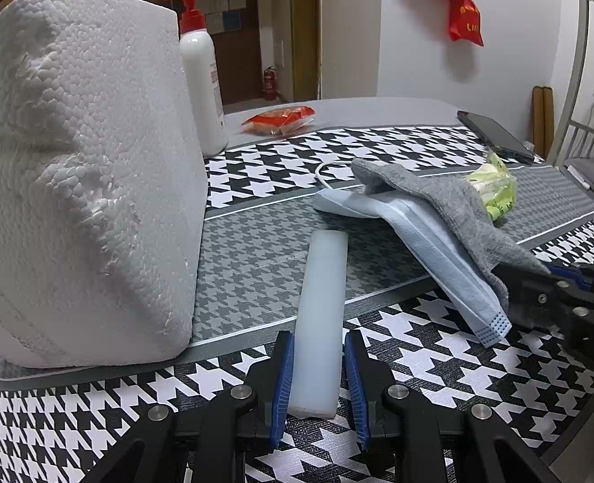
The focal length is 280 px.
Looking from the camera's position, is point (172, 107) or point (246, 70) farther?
point (246, 70)

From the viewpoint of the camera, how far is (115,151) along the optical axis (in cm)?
7.6

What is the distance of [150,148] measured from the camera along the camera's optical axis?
0.11 metres

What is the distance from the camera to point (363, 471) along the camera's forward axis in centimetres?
8.0

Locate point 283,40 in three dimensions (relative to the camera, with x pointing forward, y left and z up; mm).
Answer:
(2400, 190, 2167)

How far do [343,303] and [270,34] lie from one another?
384.7cm

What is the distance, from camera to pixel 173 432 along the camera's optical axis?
0.06 m

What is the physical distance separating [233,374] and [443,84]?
160.8 cm

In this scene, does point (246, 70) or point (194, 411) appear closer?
point (194, 411)

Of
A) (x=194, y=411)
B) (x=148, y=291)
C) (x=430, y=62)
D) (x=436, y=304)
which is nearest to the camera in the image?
(x=194, y=411)

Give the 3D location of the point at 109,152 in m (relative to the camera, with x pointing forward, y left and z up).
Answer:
(0.072, 0.062, 0.030)

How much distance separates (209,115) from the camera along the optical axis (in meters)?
0.26

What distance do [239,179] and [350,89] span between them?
147.0cm

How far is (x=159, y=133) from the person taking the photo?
0.393 feet

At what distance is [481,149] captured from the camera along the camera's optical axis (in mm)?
295

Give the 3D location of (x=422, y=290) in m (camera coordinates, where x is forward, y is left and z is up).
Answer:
(0.144, -0.071, -0.027)

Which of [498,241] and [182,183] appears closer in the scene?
[498,241]

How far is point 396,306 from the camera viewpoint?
138 mm

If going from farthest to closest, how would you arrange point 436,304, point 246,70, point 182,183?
point 246,70 → point 182,183 → point 436,304

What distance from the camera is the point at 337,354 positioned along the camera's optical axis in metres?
0.12

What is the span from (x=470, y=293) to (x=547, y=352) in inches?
2.91

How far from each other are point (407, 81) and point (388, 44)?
0.747 ft

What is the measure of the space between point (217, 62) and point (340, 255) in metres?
3.77
